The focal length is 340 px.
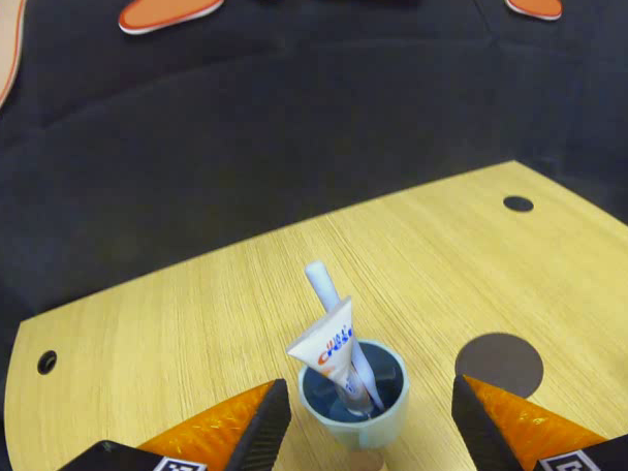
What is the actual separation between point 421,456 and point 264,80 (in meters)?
0.400

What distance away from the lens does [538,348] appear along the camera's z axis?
215mm

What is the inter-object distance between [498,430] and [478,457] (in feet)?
0.051

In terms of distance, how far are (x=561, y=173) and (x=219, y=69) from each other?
1.898 feet

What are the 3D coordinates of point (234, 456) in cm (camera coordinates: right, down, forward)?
(-2.8, 7.6, 7.9)

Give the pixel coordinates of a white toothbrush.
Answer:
(327,285)

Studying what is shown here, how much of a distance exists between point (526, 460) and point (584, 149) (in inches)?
24.32

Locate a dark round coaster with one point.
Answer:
(499, 363)

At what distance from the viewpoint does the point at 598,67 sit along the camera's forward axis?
33.9 centimetres

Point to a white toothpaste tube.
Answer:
(328, 345)

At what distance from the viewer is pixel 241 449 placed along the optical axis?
0.083 meters

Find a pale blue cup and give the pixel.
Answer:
(356,406)

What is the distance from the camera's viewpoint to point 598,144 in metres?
0.411

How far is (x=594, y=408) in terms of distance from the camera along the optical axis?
149mm

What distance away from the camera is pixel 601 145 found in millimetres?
408

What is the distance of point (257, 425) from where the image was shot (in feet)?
0.330

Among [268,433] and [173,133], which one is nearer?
[268,433]

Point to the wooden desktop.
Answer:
(616, 287)

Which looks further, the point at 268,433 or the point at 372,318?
the point at 372,318

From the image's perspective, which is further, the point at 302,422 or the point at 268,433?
the point at 302,422

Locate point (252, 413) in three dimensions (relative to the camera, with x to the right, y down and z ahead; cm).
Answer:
(-2.6, 7.6, 10.8)

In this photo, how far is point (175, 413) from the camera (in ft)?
0.755
